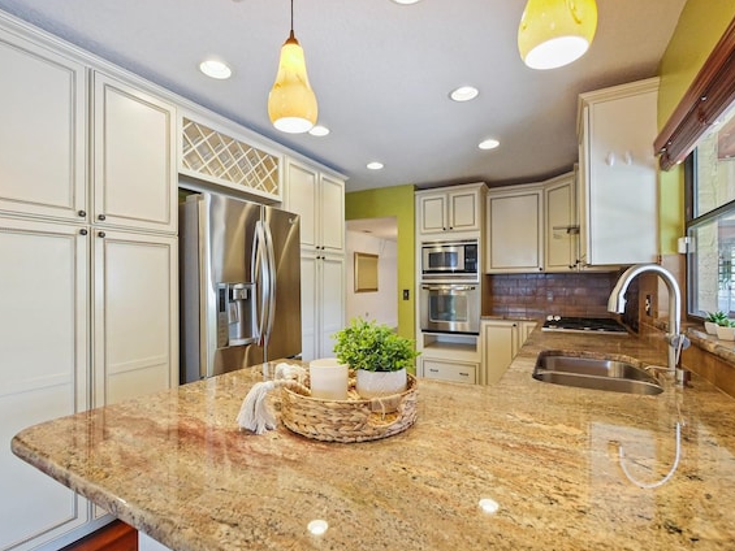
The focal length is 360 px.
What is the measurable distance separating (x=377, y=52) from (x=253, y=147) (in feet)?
3.84

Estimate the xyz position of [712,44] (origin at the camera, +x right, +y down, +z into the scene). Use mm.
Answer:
(1121, -747, 1215)

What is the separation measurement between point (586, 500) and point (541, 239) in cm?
343

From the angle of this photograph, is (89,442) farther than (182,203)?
No

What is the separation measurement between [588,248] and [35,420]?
8.69ft

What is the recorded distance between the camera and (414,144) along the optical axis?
281cm

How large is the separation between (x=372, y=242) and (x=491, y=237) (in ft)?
9.04

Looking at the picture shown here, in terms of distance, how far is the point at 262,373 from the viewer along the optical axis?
4.31ft

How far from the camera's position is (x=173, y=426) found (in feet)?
2.68

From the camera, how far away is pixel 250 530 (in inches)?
18.5

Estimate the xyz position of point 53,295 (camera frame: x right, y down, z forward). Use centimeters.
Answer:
(-134, 9, 154)

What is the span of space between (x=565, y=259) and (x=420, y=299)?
1.42 meters

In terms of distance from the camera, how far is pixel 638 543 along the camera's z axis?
0.44m

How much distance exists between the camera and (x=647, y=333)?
2058 millimetres

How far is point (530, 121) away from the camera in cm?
241

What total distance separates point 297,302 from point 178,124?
1.32m

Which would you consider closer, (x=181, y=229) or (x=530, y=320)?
(x=181, y=229)

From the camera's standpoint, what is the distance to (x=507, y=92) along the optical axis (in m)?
2.06

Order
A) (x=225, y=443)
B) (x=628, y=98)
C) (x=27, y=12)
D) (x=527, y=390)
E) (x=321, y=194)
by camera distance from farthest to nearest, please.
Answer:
(x=321, y=194) → (x=628, y=98) → (x=27, y=12) → (x=527, y=390) → (x=225, y=443)

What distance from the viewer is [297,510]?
1.68 feet

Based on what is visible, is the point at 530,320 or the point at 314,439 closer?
the point at 314,439

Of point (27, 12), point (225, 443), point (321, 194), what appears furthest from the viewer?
point (321, 194)

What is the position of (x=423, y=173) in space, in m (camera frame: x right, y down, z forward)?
(0.54, -0.97, 3.53)
